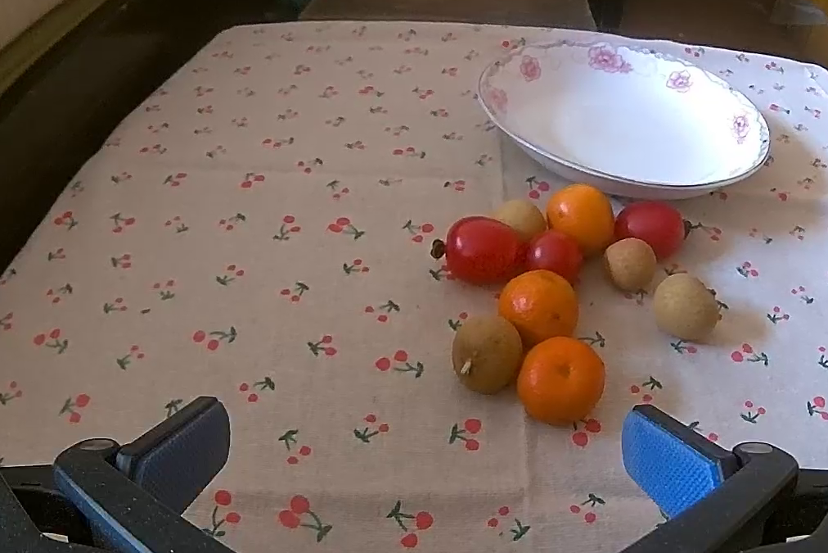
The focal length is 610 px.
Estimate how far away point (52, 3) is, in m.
0.324
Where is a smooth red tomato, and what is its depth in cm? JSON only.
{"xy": [652, 222], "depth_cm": 28.8}
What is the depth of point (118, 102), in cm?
40.1
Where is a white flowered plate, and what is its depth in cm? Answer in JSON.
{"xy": [616, 115], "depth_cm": 39.2}
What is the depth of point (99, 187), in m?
0.324
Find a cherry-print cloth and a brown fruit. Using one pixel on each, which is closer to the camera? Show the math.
Cherry-print cloth: at (238, 248), depth ≈ 29.4 cm
Brown fruit: at (488, 348), depth ≈ 23.0 cm
Compare the depths: 23.0 < 29.4
Answer: brown fruit
